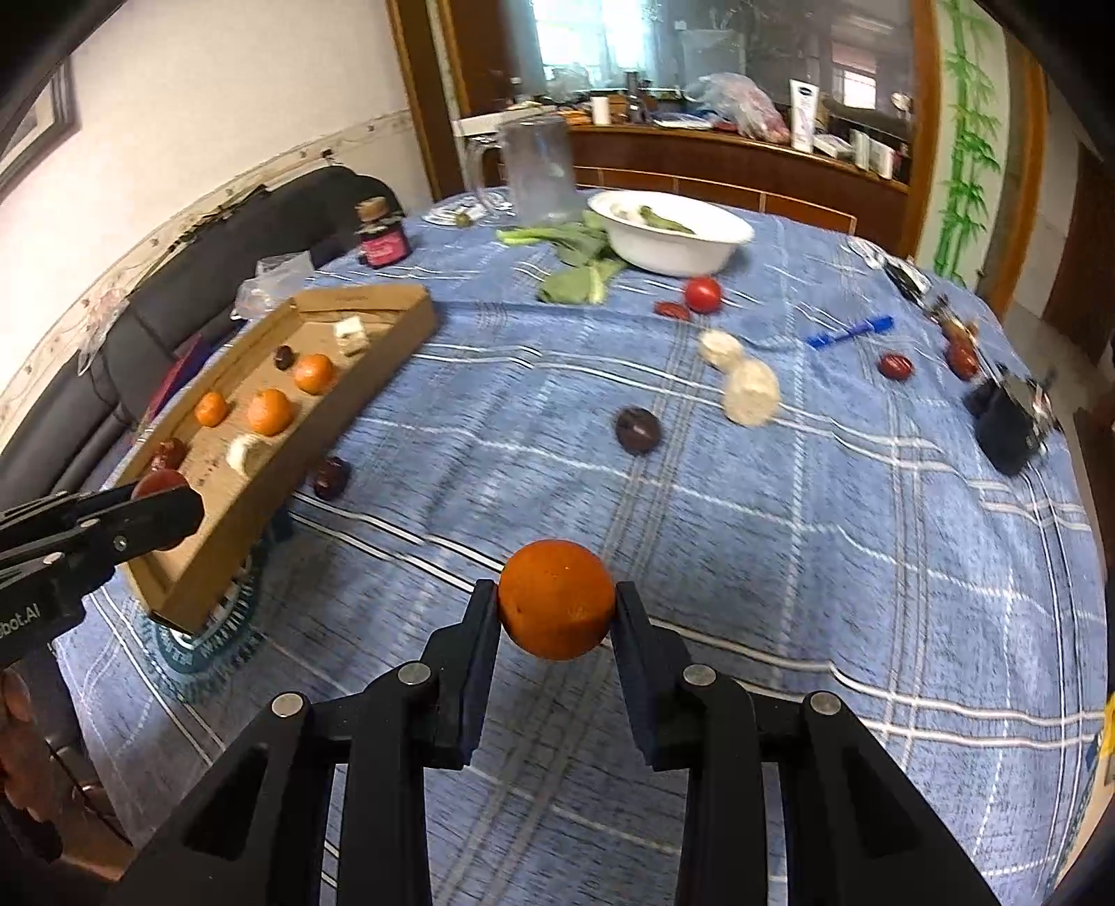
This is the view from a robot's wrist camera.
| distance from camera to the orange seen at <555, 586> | 102 mm |
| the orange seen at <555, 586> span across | 29 mm |
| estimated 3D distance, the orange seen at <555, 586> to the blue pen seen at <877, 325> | 372 mm |
